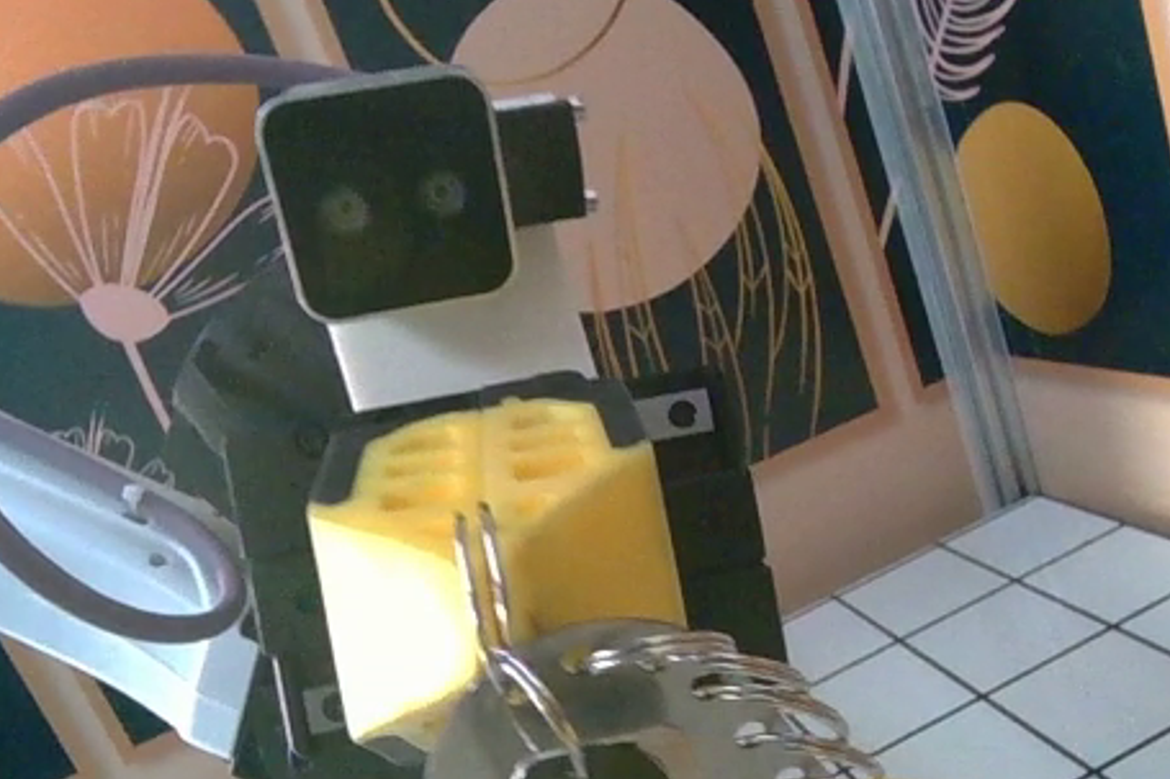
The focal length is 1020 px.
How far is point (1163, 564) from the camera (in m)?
0.690
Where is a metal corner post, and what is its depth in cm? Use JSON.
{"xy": [950, 255], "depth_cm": 83.8}
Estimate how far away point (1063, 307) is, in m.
0.765
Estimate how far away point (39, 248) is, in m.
0.687
